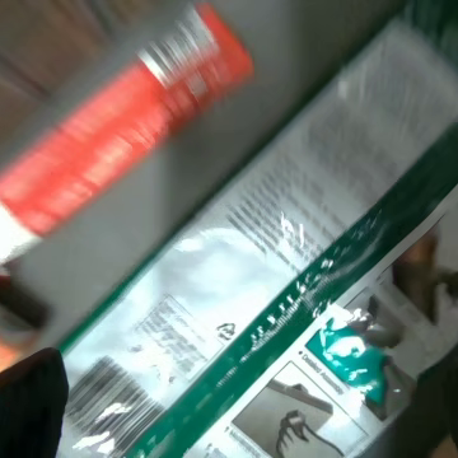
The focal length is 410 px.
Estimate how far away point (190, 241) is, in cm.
18.0
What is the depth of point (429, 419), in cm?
19.4
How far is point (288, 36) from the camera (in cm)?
18.9
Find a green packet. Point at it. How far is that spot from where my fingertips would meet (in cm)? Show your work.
Where the fingertips would meet: pixel (253, 375), depth ≈ 9.5 cm
Green packet: pixel (451, 158), depth ≈ 18.1 cm
Ahead = object depth - fingertip depth = 18.1 - 9.5 = 8.6 cm
Right of the fingertips ≈ 8.6 cm
Down from the fingertips ≈ -6.5 cm
Distance = √(ahead² + right² + down²) = √(8.6² + 8.6² + (-6.5)²) = 13.8 cm
